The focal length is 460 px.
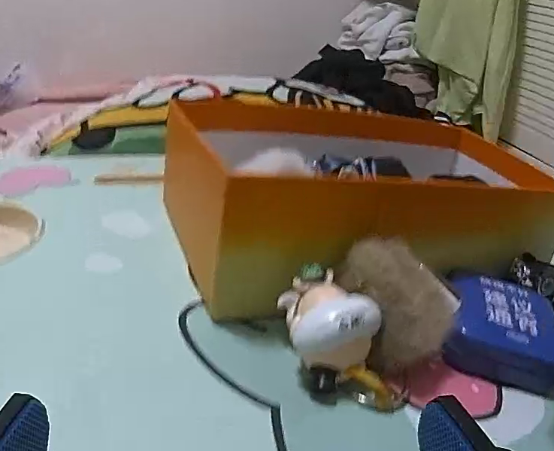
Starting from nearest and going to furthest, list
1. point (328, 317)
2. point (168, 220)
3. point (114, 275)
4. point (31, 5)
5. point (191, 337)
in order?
1. point (328, 317)
2. point (191, 337)
3. point (114, 275)
4. point (168, 220)
5. point (31, 5)

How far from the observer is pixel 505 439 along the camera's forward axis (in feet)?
0.561

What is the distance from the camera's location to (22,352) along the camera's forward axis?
0.178 meters

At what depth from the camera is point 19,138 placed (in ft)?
2.998

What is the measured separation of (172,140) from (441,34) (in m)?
1.355

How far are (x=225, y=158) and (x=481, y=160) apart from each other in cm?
21.1

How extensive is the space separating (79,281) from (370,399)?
0.159m

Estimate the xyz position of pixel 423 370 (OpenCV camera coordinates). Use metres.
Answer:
(0.072, 0.068, 0.207)

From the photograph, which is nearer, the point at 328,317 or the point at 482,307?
the point at 328,317

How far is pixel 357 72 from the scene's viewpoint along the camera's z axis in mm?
1515

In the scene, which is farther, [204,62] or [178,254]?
[204,62]

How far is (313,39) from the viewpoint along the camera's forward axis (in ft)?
5.391

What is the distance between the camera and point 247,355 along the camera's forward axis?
0.665 ft

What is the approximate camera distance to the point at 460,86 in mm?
1371

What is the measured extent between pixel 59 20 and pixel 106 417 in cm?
155.5

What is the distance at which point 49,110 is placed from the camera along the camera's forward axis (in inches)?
51.93

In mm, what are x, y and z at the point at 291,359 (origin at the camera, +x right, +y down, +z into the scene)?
(7, 60, 205)

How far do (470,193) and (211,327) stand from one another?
0.149 m

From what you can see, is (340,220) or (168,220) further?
(168,220)

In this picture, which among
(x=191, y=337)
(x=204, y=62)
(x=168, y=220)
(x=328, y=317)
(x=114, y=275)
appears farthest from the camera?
(x=204, y=62)

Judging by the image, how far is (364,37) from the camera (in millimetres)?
1610

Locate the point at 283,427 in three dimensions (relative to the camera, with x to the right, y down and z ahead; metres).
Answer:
(0.003, 0.078, 0.168)

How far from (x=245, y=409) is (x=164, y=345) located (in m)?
0.050
